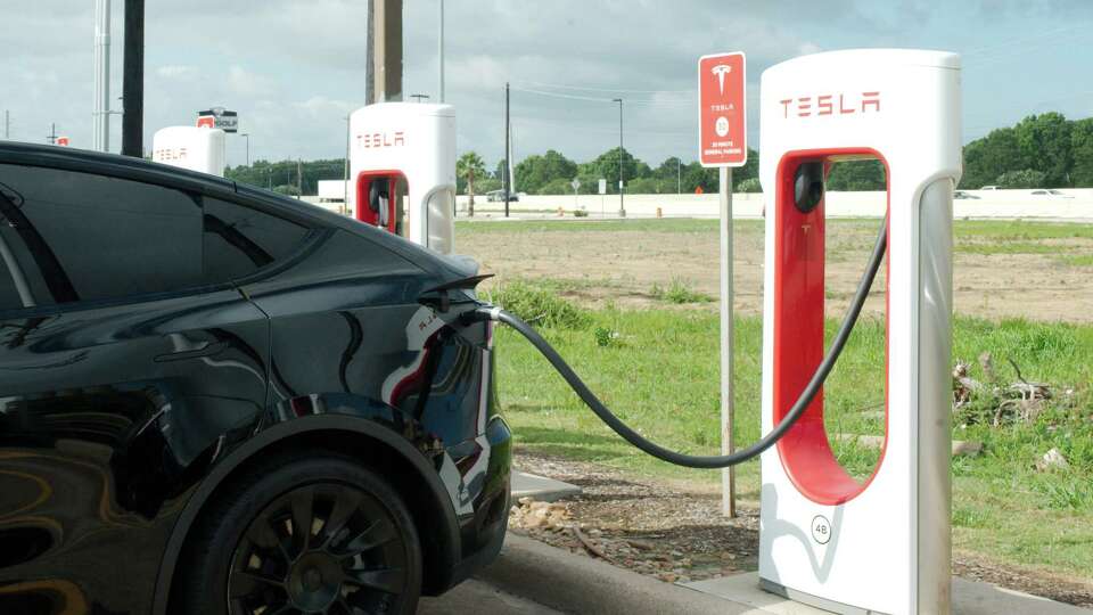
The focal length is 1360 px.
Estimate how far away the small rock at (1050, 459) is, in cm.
812.5
